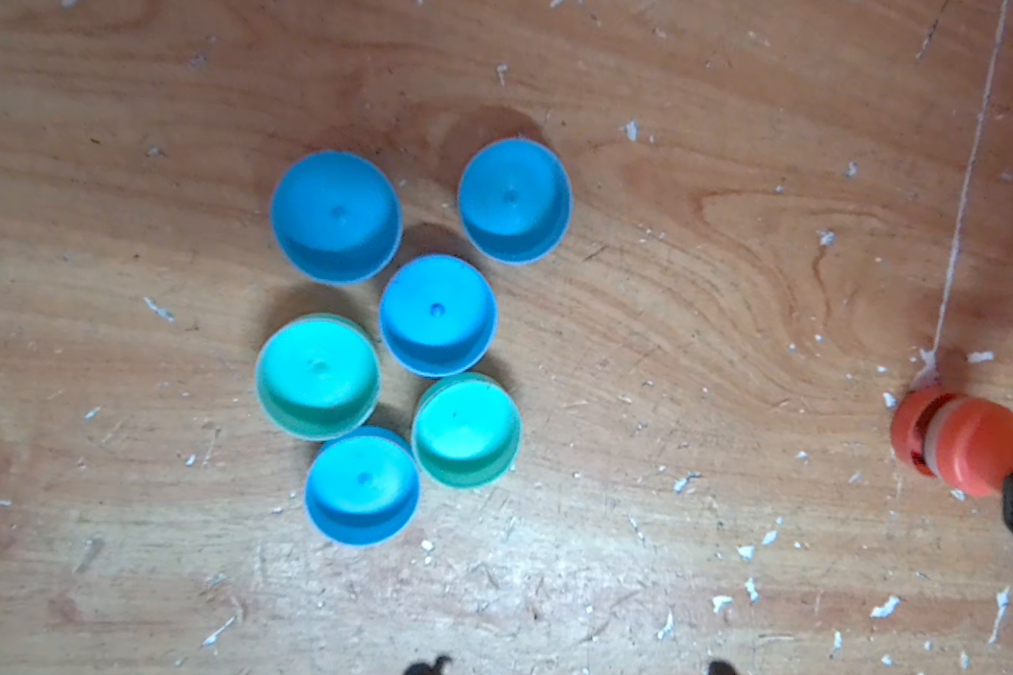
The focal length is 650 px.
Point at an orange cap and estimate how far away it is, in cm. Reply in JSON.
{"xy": [960, 437], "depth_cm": 18.8}
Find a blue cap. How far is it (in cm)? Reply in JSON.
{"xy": [334, 197], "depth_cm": 13.9}
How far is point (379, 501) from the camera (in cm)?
15.9
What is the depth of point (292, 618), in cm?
16.2
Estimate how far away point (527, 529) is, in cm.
17.5
